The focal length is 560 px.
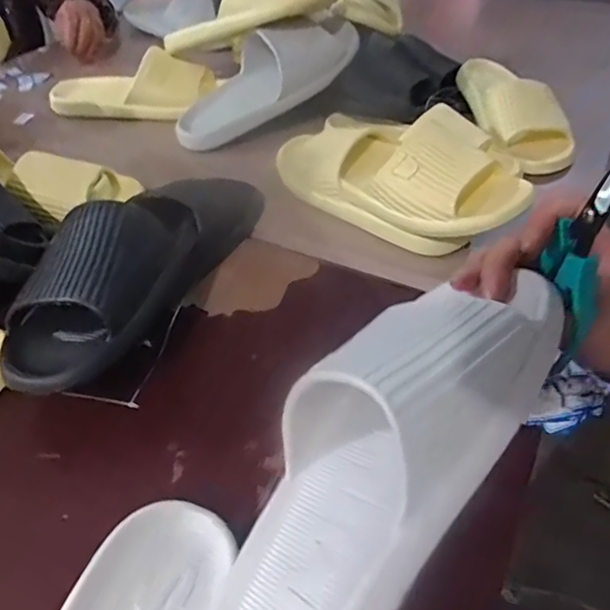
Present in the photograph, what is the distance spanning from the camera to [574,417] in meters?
0.37

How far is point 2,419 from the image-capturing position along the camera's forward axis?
40.8 cm

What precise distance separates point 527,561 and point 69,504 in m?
1.04

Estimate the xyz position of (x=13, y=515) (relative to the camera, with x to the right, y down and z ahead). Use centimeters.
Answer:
(-19.0, 13.7, 36.4)

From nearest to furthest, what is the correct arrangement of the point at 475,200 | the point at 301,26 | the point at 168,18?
the point at 475,200, the point at 301,26, the point at 168,18

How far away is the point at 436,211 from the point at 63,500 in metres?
0.37

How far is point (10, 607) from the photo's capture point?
1.066ft

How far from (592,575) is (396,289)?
913 millimetres

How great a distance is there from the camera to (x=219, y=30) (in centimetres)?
70.3

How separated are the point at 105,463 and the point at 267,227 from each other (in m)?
0.28

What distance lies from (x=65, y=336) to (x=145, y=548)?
175mm

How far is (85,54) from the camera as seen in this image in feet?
2.96

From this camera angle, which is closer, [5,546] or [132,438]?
[5,546]

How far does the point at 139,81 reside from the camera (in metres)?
0.75

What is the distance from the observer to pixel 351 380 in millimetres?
237

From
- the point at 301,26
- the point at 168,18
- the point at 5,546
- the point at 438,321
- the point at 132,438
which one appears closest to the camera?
the point at 438,321

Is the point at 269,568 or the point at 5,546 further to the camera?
the point at 5,546

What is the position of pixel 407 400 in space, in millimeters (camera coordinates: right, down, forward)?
(42, 39, 228)

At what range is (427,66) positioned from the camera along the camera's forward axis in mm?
787

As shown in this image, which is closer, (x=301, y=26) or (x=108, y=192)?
(x=108, y=192)

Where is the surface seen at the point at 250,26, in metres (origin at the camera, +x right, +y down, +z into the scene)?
(-0.066, -0.339, 0.682)

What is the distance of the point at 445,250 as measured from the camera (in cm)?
52.8

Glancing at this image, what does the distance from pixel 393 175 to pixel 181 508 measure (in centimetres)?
33.6
